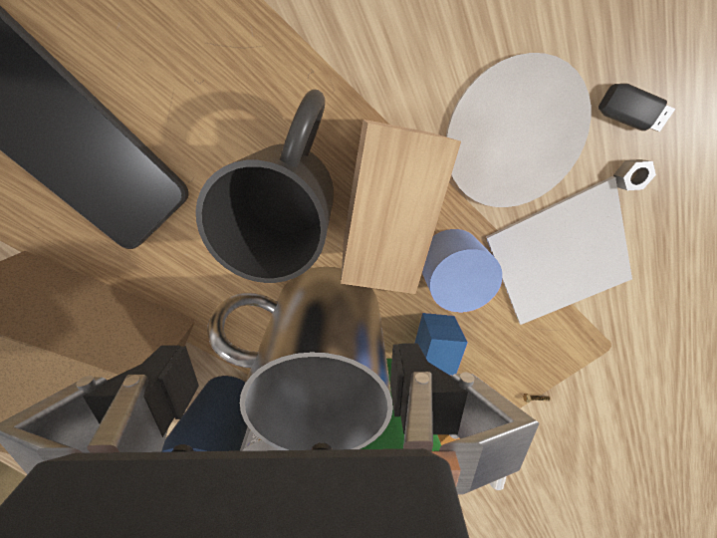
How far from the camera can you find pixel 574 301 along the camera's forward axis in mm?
274

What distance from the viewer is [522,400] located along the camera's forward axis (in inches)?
13.19

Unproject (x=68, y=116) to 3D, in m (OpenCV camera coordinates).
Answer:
(-0.183, -0.096, 0.197)

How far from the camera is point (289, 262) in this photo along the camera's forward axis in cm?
19.0

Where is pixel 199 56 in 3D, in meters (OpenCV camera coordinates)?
(-0.097, -0.130, 0.191)

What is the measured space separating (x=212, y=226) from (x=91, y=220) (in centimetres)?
12.9

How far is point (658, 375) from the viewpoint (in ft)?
1.058

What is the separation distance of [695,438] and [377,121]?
0.519 m

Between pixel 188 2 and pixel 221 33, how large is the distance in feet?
0.070

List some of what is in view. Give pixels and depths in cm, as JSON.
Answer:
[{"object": "cup", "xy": [212, 418], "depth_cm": 26.1}, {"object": "coaster", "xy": [519, 129], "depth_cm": 20.9}, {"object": "cylinder", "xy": [461, 271], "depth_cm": 21.7}, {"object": "phone", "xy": [79, 143], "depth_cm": 20.4}, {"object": "block", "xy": [394, 205], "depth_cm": 16.4}, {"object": "mug", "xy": [313, 385], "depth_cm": 25.7}]

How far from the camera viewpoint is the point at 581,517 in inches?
17.70

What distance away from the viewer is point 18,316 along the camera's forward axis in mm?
205

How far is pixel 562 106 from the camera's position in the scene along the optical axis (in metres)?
0.204

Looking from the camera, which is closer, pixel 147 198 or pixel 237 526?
pixel 237 526

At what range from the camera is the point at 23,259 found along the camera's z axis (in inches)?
9.39

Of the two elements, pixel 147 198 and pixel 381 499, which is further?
pixel 147 198

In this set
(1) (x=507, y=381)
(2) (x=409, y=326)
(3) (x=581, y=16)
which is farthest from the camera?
(1) (x=507, y=381)

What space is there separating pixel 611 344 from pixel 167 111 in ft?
1.384
